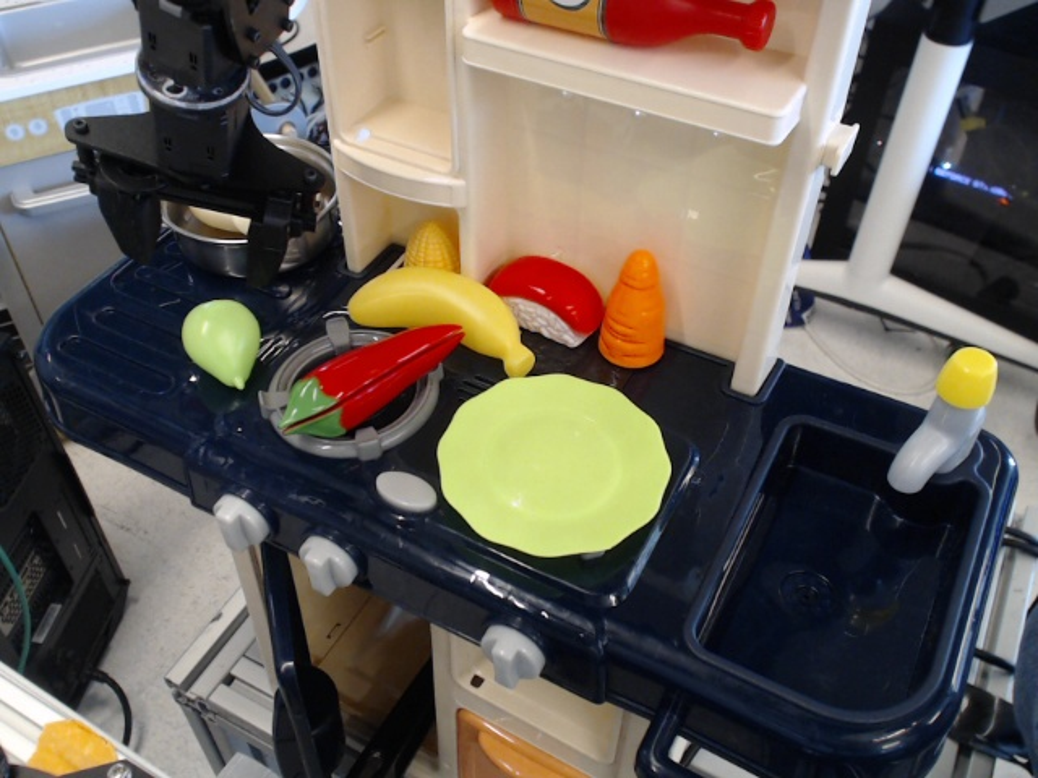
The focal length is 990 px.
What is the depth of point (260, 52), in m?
0.363
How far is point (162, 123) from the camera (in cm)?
37.7
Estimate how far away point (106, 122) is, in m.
0.402
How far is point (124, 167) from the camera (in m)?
0.408
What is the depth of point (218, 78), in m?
0.358
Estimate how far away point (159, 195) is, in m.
0.420
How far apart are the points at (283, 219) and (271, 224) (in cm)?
0.5
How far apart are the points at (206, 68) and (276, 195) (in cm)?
7.5
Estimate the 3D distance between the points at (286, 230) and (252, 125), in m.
0.047
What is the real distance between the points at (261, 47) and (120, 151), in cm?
8.0
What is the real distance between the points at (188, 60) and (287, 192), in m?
0.072
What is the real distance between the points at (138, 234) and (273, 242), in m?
0.064
